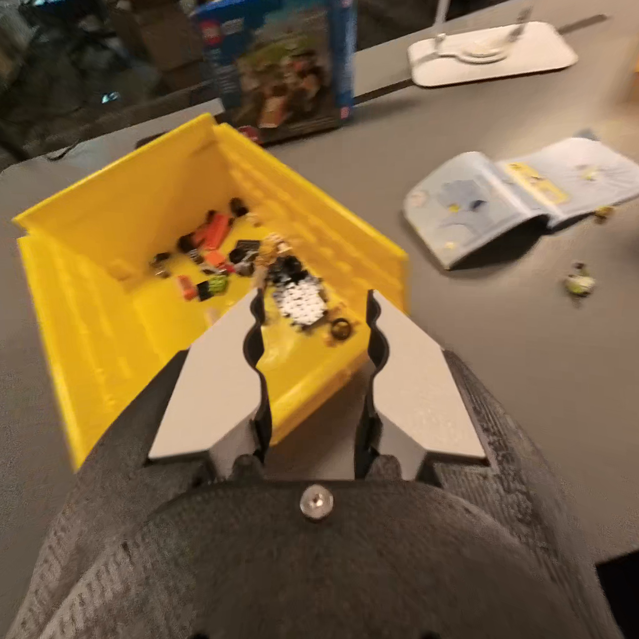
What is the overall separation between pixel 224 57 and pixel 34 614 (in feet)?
1.558

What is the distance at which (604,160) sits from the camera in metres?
0.302

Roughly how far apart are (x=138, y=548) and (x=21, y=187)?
71.0 centimetres

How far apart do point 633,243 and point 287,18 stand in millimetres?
441

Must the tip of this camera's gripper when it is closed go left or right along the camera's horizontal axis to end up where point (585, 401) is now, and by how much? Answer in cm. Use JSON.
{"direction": "right", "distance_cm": 20.2}

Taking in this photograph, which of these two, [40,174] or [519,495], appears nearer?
[519,495]

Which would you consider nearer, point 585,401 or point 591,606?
point 591,606

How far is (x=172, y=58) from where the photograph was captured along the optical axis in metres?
2.029

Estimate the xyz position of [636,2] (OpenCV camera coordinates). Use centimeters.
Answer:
(52.8, -52.8, 44.7)

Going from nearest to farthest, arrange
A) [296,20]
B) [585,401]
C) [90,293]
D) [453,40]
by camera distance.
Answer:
[585,401] < [90,293] < [296,20] < [453,40]

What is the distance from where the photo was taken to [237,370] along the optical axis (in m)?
0.084

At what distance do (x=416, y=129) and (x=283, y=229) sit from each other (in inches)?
10.43

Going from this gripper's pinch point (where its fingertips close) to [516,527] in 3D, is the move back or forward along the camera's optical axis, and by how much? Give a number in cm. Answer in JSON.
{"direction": "back", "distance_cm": 10.2}

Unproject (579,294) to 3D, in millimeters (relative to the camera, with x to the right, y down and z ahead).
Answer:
(233, -22, 240)

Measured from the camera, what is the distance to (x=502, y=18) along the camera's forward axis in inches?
19.51

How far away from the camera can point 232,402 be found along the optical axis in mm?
74

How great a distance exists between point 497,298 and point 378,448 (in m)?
0.238

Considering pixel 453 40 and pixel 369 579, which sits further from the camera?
pixel 453 40

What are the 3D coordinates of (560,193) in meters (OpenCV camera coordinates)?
(0.258, -0.135, 0.287)

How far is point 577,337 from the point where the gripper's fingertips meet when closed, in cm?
23.0

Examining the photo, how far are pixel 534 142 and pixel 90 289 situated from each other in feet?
1.745

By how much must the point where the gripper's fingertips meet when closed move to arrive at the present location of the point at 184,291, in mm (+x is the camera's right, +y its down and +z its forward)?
(-149, -16, 143)

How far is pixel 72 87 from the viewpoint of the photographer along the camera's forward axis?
104.02 inches

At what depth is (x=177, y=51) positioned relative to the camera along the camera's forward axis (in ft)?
6.609

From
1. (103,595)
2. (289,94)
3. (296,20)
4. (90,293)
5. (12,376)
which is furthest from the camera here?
(289,94)

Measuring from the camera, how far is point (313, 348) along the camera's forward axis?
253 mm

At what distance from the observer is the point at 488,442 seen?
0.065 metres
